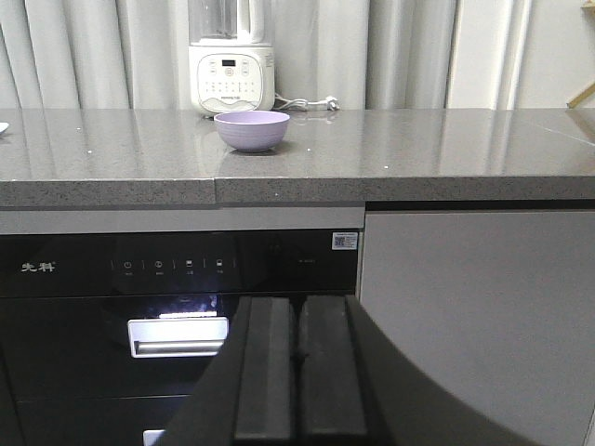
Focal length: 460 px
[request] Between the grey cabinet door at pixel <474, 317> and the spot at <291, 386>, which is nearer the lens? Answer in a sentence.
[reply] Between the spot at <291, 386> and the grey cabinet door at pixel <474, 317>, the one more in the foreground is the spot at <291, 386>.
[request] Between the spot at <197, 120> and the spot at <513, 335>, which is nearer the lens? Answer in a sentence.
[reply] Between the spot at <513, 335> and the spot at <197, 120>, the one more in the foreground is the spot at <513, 335>.
[request] Can you tell how far the spot at <450, 242> is from the camera? Answer in a sentence.
[reply] From where the picture was taken, the spot at <450, 242> is about 0.735 m away.
[request] Please verify whether the lens is less than 1.1 m from the spot at <78, 375>. (Y/N)
[reply] Y
[request] Depth of the spot at <74, 376> from the viewer? Answer in a sentence.
[reply] From the viewpoint of this photo, the spot at <74, 376> is 0.792 m away.
[request] Let me check the distance from the grey cabinet door at pixel <474, 317> to the spot at <197, 120>. Answer in a sentence.
[reply] From the grey cabinet door at pixel <474, 317> to the spot at <197, 120> it is 0.734 m.
[request] Kindly provide the distance between the spot at <74, 376> and the spot at <203, 321>. Answer in a sentence.
[reply] Going straight from the spot at <74, 376> to the spot at <203, 321> covers 0.245 m.
